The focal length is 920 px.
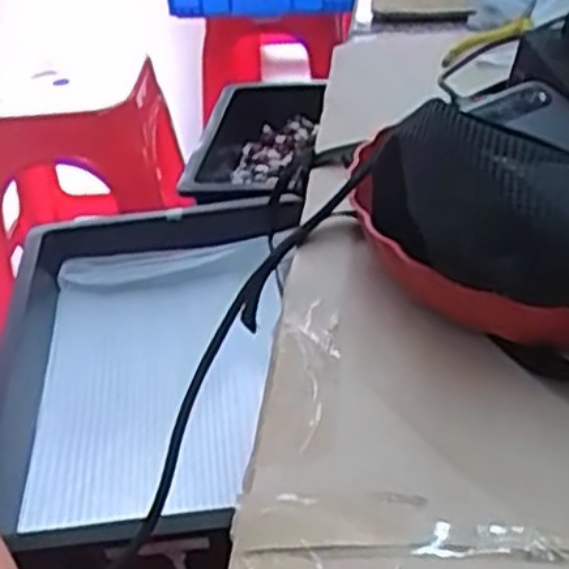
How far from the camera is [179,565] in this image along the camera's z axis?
651 millimetres

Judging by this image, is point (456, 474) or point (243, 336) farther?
point (243, 336)

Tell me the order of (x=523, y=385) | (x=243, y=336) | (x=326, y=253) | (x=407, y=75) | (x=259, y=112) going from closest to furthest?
1. (x=523, y=385)
2. (x=326, y=253)
3. (x=243, y=336)
4. (x=407, y=75)
5. (x=259, y=112)

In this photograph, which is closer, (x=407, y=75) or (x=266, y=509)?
(x=266, y=509)

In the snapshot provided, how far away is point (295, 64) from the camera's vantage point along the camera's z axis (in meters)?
2.24

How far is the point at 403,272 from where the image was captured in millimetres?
471

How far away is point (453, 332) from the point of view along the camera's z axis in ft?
1.61

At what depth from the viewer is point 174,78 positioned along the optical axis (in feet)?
9.51

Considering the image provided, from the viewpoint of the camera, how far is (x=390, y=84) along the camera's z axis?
3.054 feet

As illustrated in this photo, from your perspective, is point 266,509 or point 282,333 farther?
point 282,333

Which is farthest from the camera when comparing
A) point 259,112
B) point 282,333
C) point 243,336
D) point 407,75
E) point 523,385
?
point 259,112

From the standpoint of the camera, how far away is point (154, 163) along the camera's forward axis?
1.51 m

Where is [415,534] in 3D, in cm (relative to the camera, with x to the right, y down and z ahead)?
(5.3, 10.2, 37.4)

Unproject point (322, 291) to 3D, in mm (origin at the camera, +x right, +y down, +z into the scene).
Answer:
(22, 4, 522)

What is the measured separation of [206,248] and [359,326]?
0.45m

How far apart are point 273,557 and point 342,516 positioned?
0.114ft

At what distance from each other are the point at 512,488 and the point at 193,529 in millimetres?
269

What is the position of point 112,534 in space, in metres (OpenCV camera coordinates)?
(-0.117, 0.171, 0.621)

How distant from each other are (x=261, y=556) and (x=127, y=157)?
1122 mm

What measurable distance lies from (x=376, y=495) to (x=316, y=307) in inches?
5.62

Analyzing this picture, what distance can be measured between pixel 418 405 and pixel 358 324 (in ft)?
0.25

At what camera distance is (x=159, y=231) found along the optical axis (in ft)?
3.13

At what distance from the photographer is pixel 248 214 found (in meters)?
0.91
